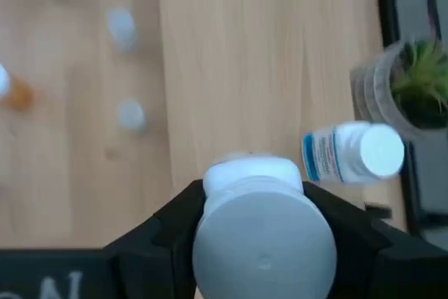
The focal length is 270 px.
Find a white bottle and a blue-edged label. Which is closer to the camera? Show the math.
White bottle: pixel (352, 152), depth ≈ 19.6 cm
Blue-edged label: pixel (319, 146), depth ≈ 22.2 cm
Compare the depths: 19.6 < 22.2
Closer to the camera: white bottle
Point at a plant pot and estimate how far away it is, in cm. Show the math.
Location: (378, 110)
Edges: (374, 60), (408, 139)
Apparent size = √((408 - 374)² + (139 - 60)²) = 86 px
Real size ≈ 11.3 cm
Depth = focal length × real size / apparent size = 270 × 11.3 / 86 = 35.5 cm
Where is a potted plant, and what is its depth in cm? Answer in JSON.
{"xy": [421, 88], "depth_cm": 31.3}
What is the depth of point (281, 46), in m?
0.279
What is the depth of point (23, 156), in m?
0.343
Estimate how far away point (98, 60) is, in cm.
37.6
